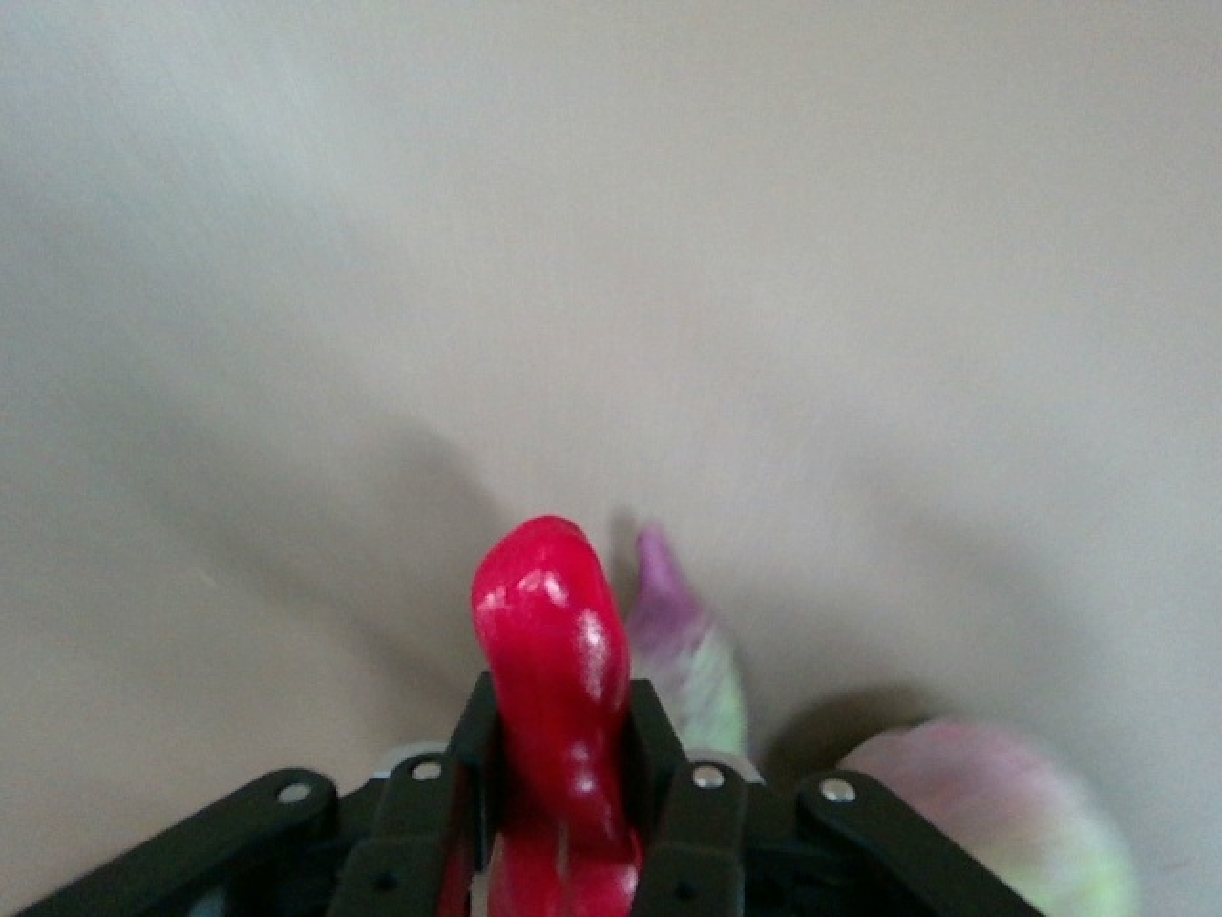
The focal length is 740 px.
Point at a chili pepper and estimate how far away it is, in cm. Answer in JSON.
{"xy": [550, 612], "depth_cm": 12.5}
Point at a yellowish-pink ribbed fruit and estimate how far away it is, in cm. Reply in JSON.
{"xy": [993, 824], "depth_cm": 18.1}
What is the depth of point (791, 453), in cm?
22.4
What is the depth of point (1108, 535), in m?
0.242
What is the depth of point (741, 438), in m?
0.221
